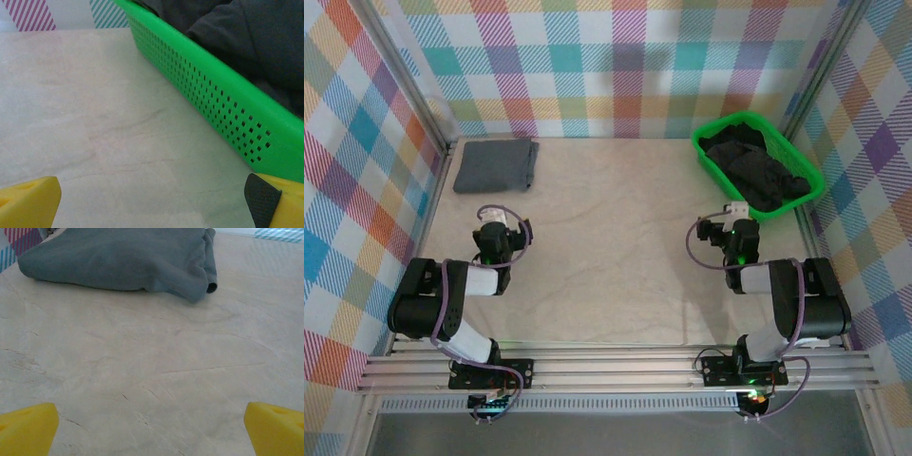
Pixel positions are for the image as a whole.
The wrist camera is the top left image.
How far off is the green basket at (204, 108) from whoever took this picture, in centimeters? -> 19.3cm.
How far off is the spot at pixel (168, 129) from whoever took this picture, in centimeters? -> 21.0cm.
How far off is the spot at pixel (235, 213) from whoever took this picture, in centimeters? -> 15.0cm.
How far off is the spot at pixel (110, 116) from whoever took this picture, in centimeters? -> 22.8cm.
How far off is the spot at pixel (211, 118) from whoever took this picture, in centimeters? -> 18.8cm.
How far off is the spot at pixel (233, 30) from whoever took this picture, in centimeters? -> 19.1cm.
